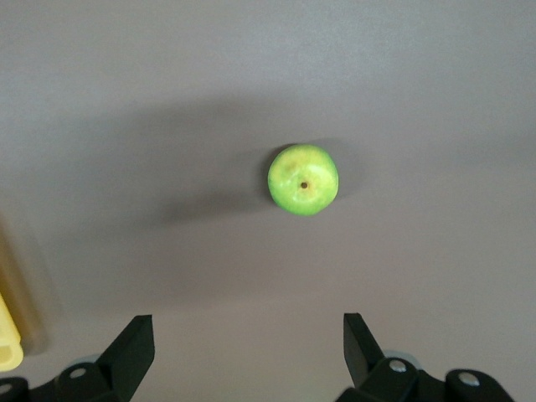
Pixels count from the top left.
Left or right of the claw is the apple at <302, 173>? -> right
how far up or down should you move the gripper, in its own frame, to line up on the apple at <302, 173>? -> up 6.8cm
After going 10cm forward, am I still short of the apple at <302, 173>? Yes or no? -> yes
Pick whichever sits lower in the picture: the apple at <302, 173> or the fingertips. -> the fingertips
